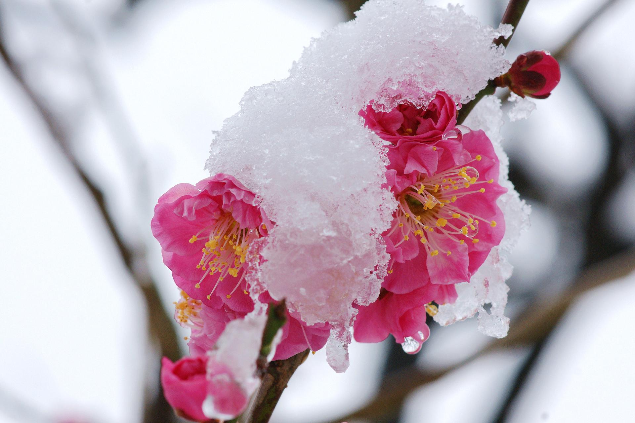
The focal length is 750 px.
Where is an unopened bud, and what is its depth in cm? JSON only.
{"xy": [531, 75], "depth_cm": 13.1}
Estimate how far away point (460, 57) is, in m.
0.128
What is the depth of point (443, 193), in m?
0.138
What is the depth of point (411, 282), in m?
0.132
